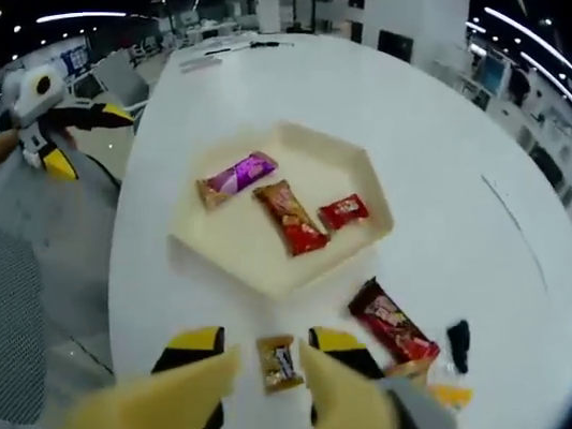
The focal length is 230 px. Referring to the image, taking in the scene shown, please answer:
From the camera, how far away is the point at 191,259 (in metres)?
0.192

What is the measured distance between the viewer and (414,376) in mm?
115

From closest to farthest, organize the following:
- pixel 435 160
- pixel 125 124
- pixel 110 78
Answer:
pixel 125 124 < pixel 435 160 < pixel 110 78

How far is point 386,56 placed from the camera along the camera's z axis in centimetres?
91.1

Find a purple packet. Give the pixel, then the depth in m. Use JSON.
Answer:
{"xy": [236, 176], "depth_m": 0.226}

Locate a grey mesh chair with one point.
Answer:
[3, 309]

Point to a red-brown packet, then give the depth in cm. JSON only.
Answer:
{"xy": [392, 322], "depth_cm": 14.7}

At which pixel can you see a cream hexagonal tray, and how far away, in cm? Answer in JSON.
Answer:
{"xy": [357, 175], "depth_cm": 24.2}

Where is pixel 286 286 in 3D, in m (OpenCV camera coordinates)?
(0.000, 0.058, 0.174)

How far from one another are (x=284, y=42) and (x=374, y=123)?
0.937 meters

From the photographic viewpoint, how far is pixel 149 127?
0.356m

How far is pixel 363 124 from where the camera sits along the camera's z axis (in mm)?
349

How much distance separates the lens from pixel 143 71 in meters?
3.674

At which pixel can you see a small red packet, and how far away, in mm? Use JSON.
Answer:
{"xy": [343, 211], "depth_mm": 205}

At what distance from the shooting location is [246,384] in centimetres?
12.8

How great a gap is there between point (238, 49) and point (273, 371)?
1128 millimetres

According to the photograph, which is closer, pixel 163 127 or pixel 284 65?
pixel 163 127

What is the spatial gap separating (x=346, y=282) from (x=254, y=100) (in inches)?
14.73

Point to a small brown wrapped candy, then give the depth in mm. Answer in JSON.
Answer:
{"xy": [279, 363], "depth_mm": 135}

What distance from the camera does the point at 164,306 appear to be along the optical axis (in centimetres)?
16.2

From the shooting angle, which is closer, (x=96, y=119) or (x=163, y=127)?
(x=96, y=119)

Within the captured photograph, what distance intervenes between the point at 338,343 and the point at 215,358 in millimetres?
54

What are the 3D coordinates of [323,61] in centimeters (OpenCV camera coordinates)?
(14.0, -52.9, 64.2)
